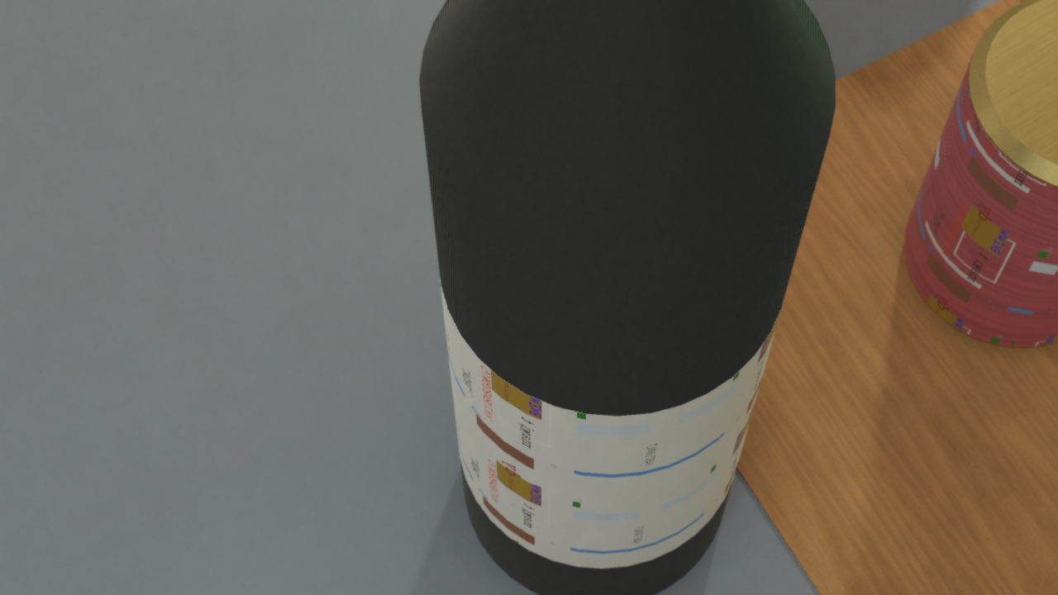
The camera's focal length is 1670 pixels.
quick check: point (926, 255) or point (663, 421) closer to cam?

point (663, 421)

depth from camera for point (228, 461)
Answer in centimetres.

~56.5 centimetres

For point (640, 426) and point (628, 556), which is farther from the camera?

point (628, 556)

